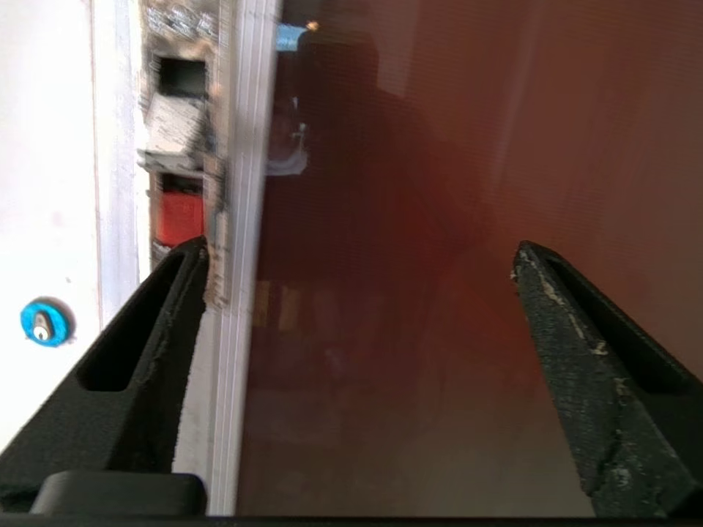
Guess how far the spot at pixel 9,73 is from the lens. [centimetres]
37.4 cm

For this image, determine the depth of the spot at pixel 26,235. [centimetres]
42.2 cm

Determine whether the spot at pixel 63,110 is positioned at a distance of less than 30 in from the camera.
Yes

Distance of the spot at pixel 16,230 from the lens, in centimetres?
42.1 cm

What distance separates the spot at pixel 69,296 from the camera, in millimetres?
440 mm

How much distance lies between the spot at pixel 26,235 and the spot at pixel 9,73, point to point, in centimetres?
13.8 cm

